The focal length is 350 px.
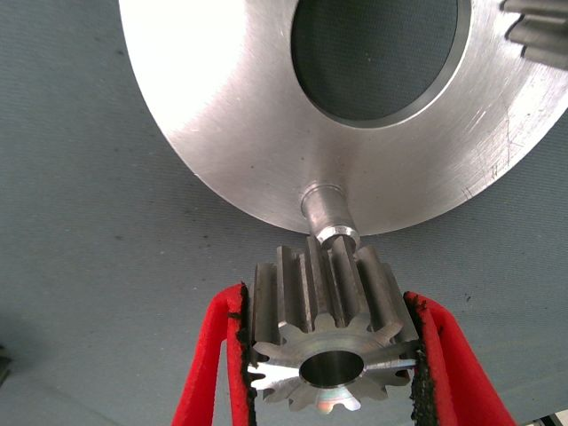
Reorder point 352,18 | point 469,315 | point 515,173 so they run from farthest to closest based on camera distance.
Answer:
point 469,315 → point 515,173 → point 352,18

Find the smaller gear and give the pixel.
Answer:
(331,355)

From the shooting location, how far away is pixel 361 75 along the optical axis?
0.111m

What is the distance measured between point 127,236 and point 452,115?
0.413 feet

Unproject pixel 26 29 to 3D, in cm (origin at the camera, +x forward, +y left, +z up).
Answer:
(9.4, 7.2, 5.1)

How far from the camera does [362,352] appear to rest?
7.9 centimetres

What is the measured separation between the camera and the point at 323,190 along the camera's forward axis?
0.118 metres

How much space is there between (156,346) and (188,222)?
0.081m

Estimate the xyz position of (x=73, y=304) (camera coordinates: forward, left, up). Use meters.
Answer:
(0.153, 0.097, -0.039)

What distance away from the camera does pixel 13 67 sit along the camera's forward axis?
0.324ft

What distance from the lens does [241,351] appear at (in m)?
0.077

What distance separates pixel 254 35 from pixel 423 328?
8.6 cm

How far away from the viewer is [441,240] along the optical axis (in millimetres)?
157

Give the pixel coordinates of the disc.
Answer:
(231, 115)

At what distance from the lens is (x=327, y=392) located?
3.40 inches

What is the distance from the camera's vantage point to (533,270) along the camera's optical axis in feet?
0.576

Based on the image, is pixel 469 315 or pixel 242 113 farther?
pixel 469 315

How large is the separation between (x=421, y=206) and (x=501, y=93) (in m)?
0.045

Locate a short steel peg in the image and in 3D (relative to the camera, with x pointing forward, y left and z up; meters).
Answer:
(327,214), at (0.109, -0.012, 0.001)

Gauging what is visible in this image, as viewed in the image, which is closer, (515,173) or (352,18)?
(352,18)
